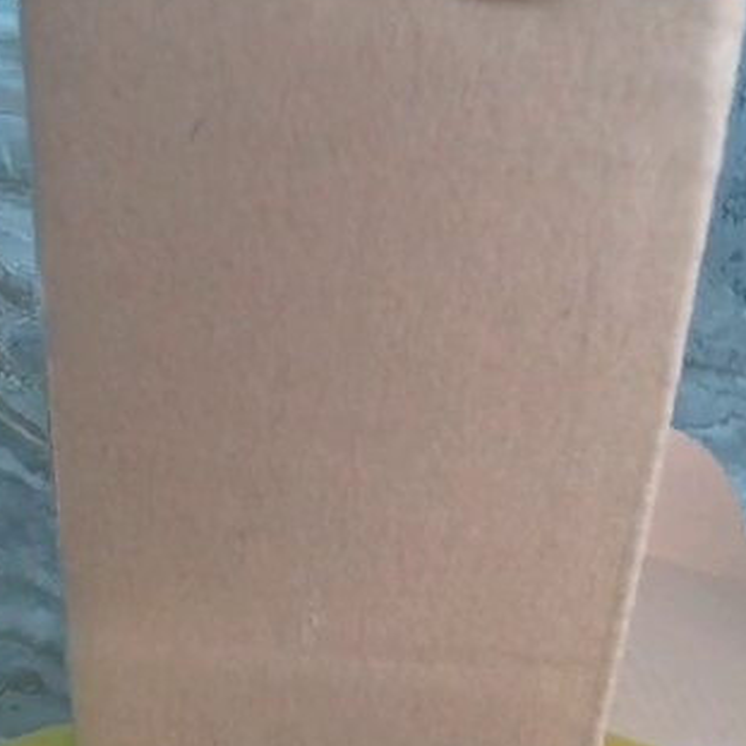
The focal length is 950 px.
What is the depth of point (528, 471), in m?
0.060
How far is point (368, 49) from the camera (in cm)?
5.2
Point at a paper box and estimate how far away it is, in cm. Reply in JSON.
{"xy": [373, 195], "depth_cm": 5.4}
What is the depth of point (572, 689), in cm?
6.6
